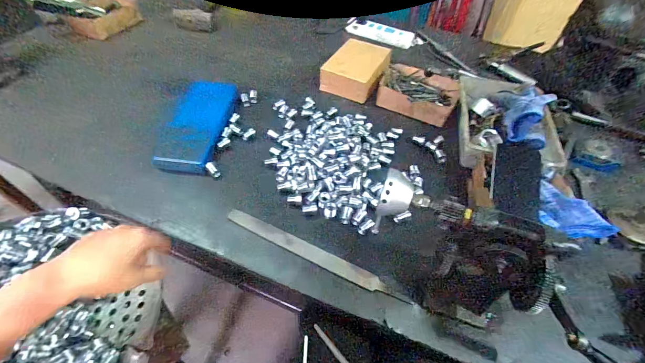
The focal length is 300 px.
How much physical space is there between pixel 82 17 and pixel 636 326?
1.312 metres

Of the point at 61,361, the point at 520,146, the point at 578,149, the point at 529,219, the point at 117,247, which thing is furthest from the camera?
the point at 578,149

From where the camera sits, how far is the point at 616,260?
0.496m

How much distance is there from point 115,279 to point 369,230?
33.2 centimetres

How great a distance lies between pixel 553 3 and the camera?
102.2 cm

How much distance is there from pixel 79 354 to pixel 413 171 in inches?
22.04

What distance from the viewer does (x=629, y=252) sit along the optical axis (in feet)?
1.601

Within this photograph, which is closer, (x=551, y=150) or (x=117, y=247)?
(x=117, y=247)

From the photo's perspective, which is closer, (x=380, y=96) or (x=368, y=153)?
(x=368, y=153)

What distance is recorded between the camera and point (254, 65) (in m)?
0.856

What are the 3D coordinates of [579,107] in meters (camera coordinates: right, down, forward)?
(0.589, -0.170, 0.688)

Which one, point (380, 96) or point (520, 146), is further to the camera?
point (380, 96)

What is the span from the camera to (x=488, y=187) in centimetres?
51.2

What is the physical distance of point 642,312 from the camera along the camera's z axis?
43.6 centimetres

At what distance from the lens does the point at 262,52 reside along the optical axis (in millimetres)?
875

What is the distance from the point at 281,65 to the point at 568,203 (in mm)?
742

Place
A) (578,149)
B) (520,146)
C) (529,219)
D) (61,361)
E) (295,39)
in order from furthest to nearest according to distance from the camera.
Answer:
(295,39) > (578,149) > (520,146) > (529,219) > (61,361)

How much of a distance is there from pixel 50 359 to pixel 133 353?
8.7 centimetres

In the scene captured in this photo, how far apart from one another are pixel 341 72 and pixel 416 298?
50.7cm

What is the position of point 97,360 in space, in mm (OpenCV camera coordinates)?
(-275, 218, 365)

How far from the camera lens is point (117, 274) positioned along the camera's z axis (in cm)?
30.6

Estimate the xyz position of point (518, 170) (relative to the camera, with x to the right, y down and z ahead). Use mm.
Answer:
(351, -19, 536)

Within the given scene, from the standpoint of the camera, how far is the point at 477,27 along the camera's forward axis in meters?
0.876
